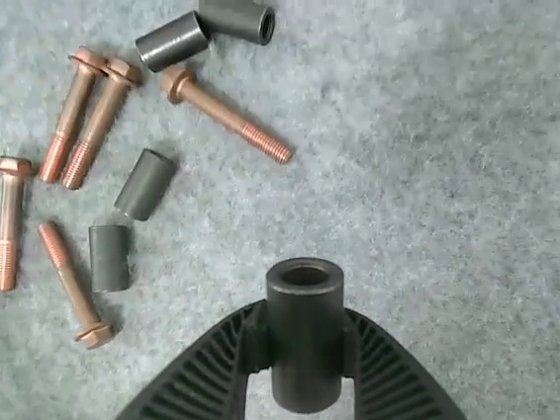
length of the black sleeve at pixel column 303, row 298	4.3 cm.
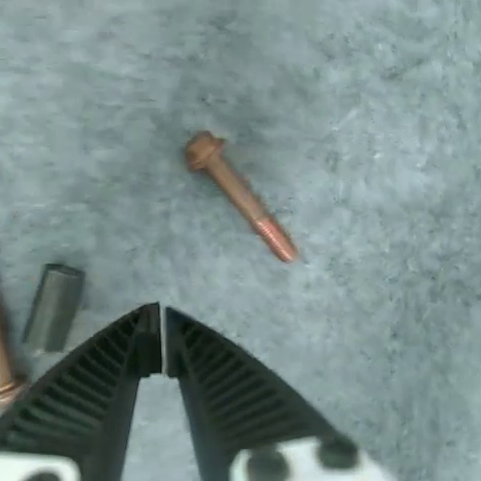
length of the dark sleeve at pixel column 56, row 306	3.6 cm.
